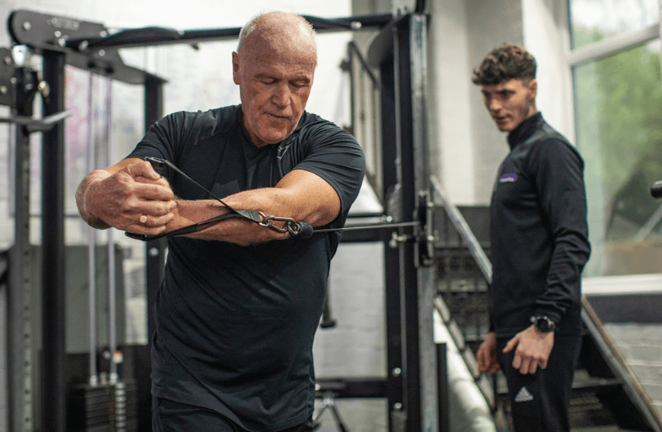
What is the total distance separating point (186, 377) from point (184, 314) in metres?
0.12

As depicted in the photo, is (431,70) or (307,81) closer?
(307,81)

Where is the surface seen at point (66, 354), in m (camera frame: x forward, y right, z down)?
(3.16, -1.33, 0.69)

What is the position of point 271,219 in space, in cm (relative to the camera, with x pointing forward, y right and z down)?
(115, -11, 1)

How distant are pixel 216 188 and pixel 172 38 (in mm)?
1768

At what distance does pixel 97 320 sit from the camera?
385 centimetres

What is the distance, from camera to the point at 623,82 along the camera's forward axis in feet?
15.2

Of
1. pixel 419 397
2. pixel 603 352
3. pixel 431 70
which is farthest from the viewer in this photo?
pixel 431 70

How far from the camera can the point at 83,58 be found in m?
3.21

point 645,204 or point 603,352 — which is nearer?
point 603,352

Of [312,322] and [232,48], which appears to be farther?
[232,48]

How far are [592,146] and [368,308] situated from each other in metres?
2.19

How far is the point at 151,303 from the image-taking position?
339 cm

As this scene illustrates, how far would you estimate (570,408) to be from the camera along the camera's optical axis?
3.17 m

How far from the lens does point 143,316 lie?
4.01m

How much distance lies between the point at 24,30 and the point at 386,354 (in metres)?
2.35

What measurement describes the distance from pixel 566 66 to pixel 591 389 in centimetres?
283

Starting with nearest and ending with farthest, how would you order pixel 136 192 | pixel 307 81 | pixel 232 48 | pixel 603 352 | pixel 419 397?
pixel 136 192 → pixel 307 81 → pixel 419 397 → pixel 603 352 → pixel 232 48

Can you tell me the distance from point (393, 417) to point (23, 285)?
184cm

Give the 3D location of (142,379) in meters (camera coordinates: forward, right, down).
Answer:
(3.48, -1.04, 0.90)

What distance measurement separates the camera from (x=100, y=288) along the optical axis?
390cm

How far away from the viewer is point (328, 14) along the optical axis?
13.8 feet

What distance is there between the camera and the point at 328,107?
13.5 ft
